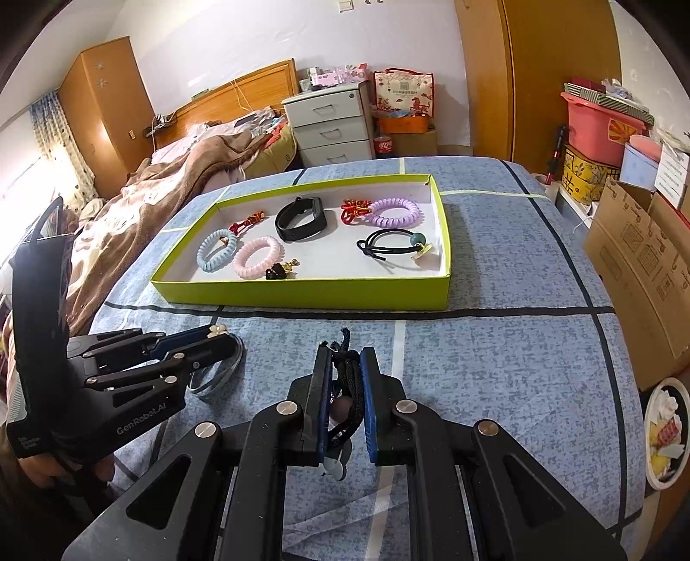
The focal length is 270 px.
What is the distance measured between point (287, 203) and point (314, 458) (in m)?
0.29

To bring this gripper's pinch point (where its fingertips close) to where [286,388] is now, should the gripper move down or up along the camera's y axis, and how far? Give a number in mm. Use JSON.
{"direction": "down", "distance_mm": 26}

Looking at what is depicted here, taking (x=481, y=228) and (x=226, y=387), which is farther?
(x=481, y=228)

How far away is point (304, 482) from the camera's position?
115 millimetres

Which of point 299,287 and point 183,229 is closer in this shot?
point 299,287

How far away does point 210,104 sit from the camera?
4.692ft

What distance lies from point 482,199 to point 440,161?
0.12 m

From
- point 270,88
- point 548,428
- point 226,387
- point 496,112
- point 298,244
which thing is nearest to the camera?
point 548,428

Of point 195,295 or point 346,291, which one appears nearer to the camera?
point 346,291

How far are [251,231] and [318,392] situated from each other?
0.26 meters

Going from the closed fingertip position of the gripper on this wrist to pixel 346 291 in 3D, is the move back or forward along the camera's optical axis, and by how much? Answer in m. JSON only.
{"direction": "forward", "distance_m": 0.044}

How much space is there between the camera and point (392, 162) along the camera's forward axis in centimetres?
35.0

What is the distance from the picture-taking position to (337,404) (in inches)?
3.97

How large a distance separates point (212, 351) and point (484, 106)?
1.40 meters

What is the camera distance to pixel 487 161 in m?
0.31

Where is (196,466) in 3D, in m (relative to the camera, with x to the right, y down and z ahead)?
(-0.038, 0.046, 0.050)

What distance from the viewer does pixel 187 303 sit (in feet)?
0.77

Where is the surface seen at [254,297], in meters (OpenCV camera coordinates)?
(-0.069, 0.006, 0.197)

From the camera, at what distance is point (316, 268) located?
226 mm

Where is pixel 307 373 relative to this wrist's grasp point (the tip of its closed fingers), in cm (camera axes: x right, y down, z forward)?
(-2.4, 1.7, 3.4)

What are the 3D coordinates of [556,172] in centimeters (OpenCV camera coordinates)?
(82.4, -45.3, 69.7)

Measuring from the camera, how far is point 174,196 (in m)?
0.72

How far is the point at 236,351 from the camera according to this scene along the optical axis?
0.595ft

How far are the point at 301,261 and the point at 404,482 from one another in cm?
19.2

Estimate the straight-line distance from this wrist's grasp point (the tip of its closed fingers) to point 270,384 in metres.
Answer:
0.06

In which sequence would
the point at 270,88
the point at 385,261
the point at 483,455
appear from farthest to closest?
the point at 270,88 → the point at 385,261 → the point at 483,455

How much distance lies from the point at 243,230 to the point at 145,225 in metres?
0.54
